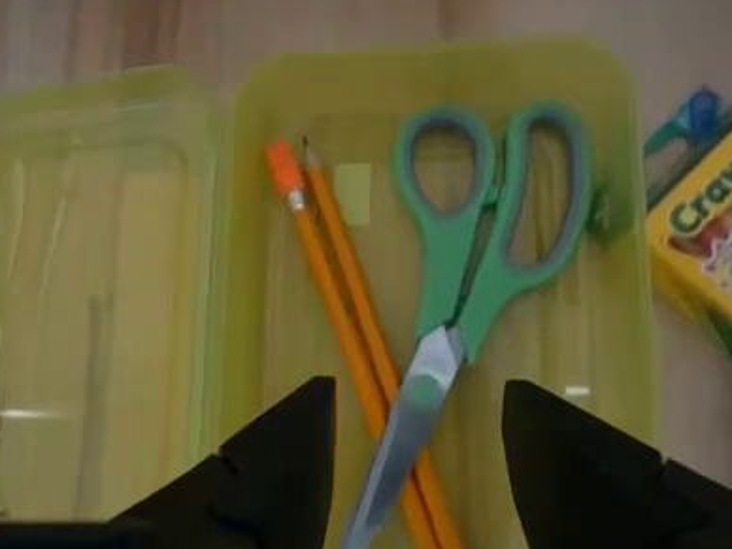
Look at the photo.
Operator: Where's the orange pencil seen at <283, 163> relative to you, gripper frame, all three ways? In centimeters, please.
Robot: left by 4.5 cm; up by 2.8 cm; forward by 14.2 cm
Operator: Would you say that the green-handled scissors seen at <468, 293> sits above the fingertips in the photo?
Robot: yes
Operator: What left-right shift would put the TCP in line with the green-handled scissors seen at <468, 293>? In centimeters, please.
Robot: right by 2.3 cm
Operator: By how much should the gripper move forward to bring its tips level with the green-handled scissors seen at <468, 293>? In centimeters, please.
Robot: approx. 10.9 cm
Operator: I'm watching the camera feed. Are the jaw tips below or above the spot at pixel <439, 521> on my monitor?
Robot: above
